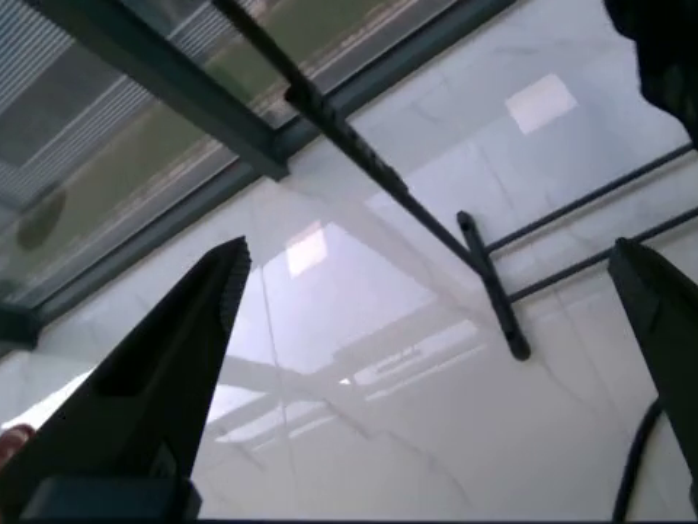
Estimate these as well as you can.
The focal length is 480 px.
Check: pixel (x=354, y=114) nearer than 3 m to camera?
yep

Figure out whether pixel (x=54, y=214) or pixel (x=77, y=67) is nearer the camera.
pixel (x=77, y=67)

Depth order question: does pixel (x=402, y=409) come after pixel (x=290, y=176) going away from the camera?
nope

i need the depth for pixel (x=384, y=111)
about 1.39 m

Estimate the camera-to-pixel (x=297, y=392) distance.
about 1.24 m

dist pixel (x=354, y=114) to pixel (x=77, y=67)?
about 0.73 m

